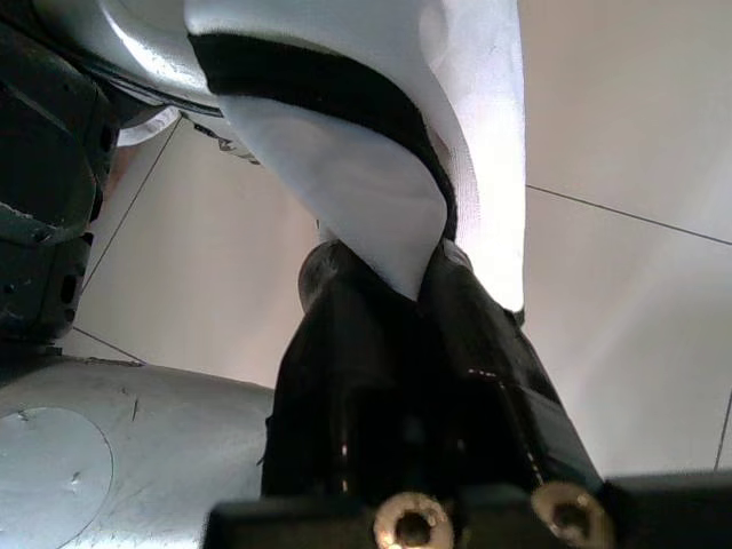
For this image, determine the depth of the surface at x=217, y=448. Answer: 18.0 centimetres
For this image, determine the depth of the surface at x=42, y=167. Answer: 20.0 centimetres
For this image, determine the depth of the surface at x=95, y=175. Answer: 23.6 centimetres
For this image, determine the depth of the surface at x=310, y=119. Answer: 6.8 centimetres
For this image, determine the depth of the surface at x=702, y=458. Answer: 64.2 centimetres
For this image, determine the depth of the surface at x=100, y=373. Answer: 18.8 centimetres
